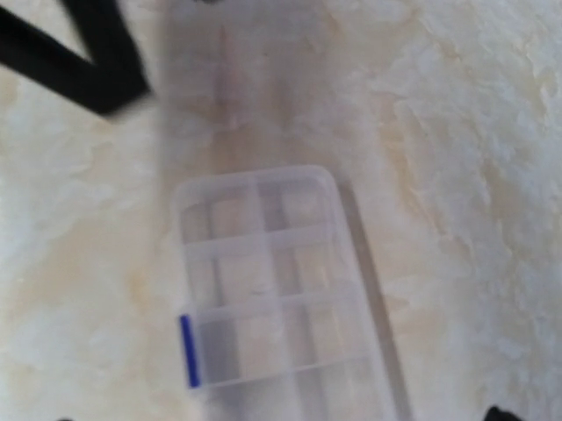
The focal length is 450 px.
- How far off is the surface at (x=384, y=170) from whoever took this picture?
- Estimated at 8.3 inches.
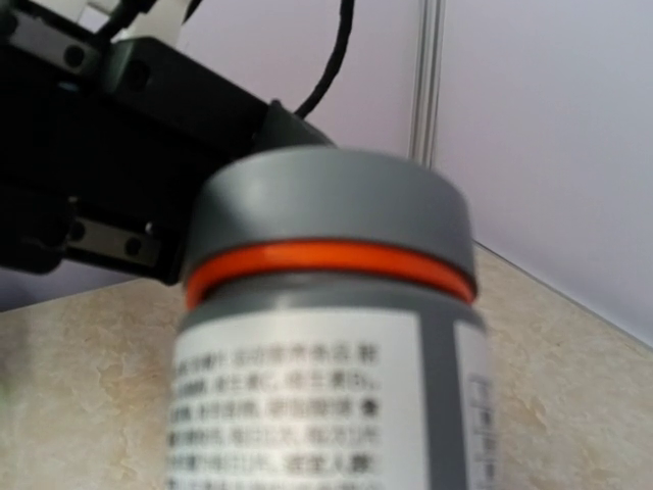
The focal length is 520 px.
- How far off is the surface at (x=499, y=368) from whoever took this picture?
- Estimated at 21.8 inches.
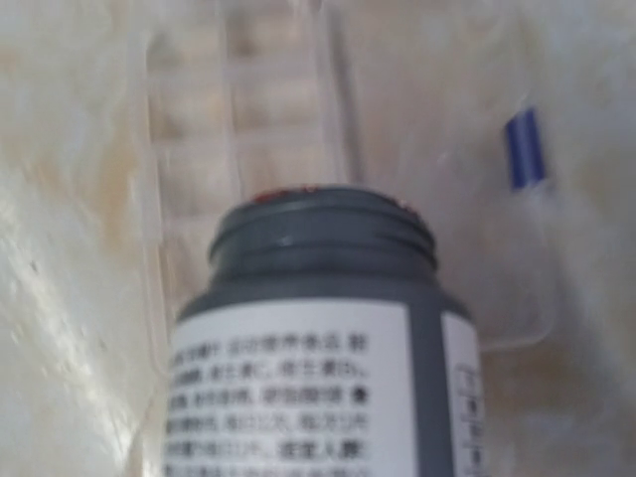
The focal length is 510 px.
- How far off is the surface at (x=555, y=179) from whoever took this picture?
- Estimated at 7.1 inches.
